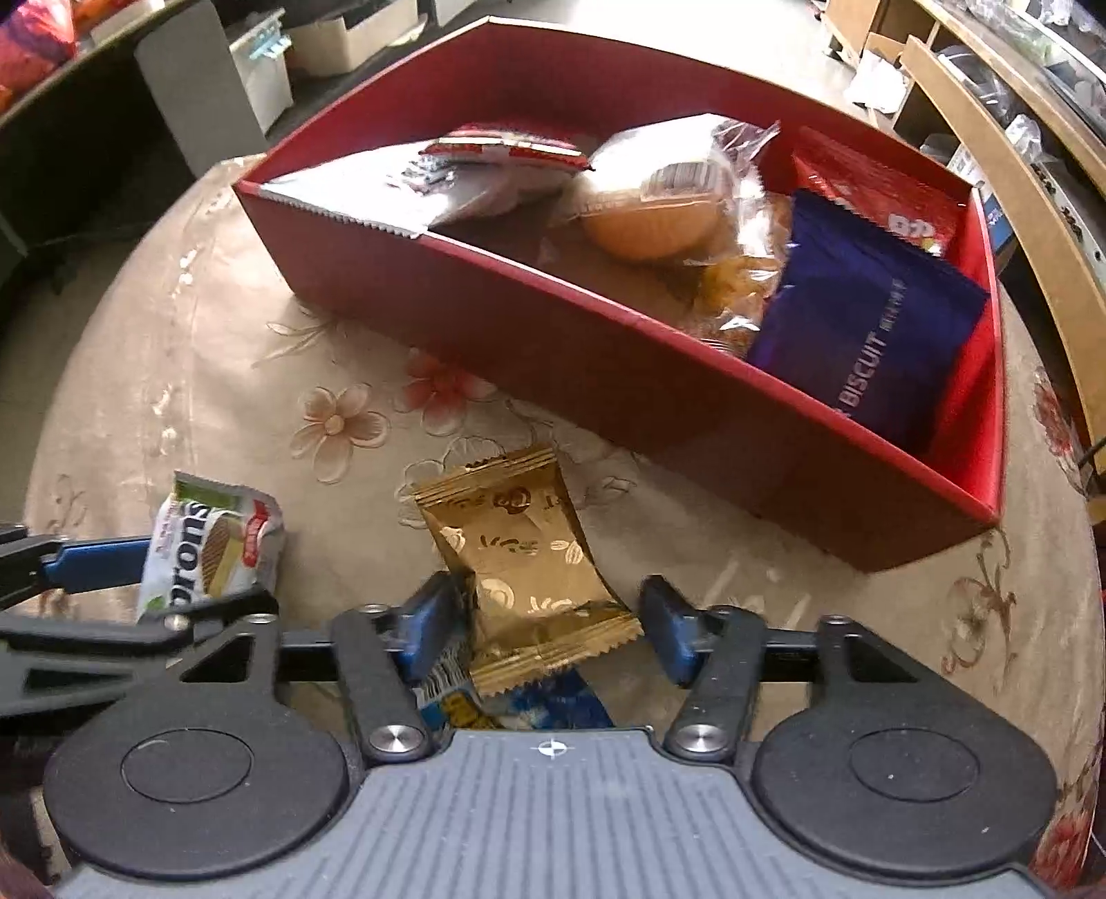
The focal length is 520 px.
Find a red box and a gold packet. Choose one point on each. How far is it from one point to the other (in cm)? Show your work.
Red box: pixel (612, 369), depth ~ 14.1 cm
Gold packet: pixel (501, 519), depth ~ 14.0 cm
Difference in the image plane ~ 5.1 cm
Depth difference = 14.1 - 14.0 = 0.1 cm
Total distance = sqrt(difference in the image plane**2 + depth difference**2) = sqrt(5.1**2 + 0.1**2) = 5.1 cm
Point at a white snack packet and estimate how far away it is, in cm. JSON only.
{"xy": [216, 541], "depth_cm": 15.0}
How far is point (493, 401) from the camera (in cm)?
19.0
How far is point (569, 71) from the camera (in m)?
0.219
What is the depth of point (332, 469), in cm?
18.1
